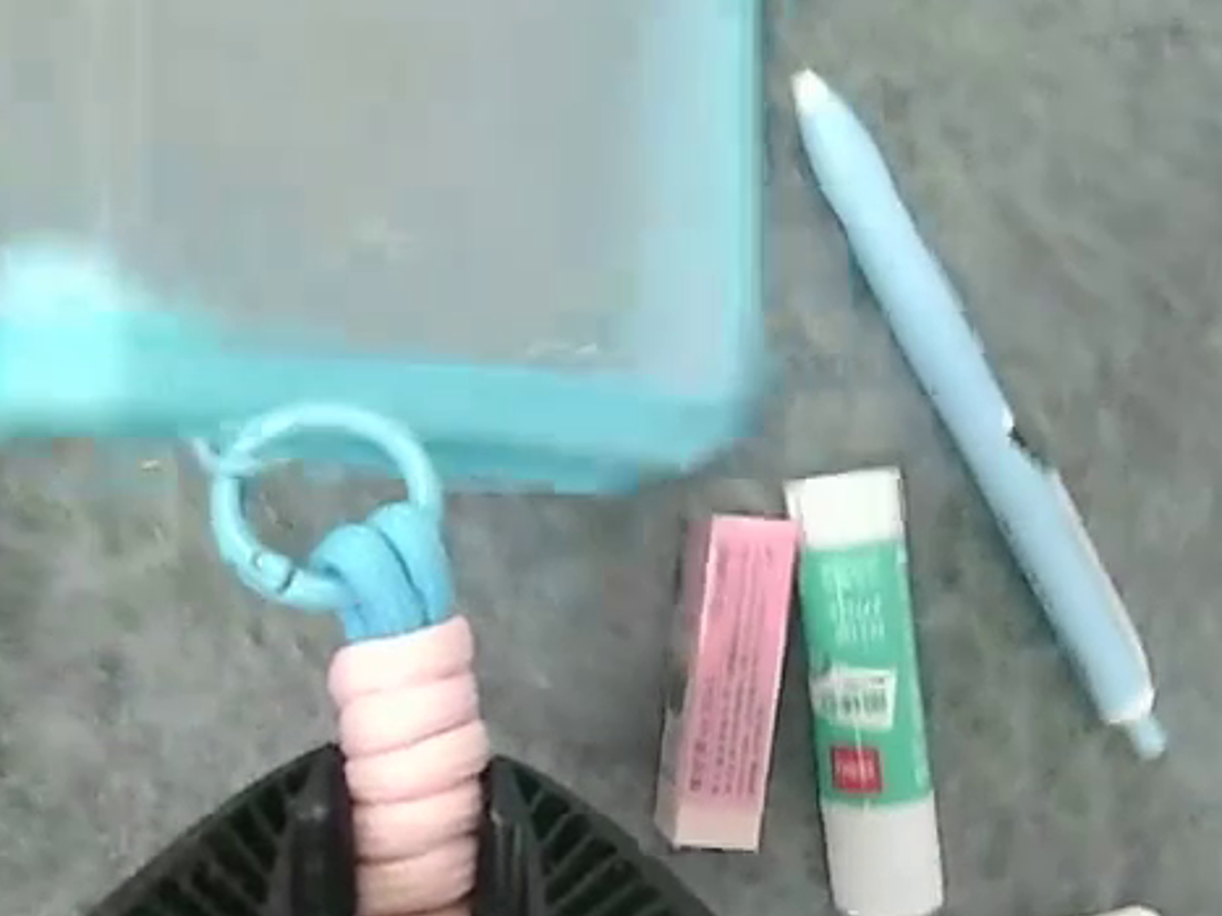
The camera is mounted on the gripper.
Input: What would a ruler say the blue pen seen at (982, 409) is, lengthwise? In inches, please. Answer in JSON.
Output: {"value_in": 5.9}
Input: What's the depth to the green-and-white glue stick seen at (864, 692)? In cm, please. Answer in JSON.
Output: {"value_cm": 21.0}
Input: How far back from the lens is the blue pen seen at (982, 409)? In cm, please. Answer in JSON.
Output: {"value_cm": 21.8}
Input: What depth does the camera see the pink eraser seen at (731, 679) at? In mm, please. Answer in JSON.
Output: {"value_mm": 207}
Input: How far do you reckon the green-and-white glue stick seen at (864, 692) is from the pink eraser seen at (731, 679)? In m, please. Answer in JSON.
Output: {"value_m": 0.024}
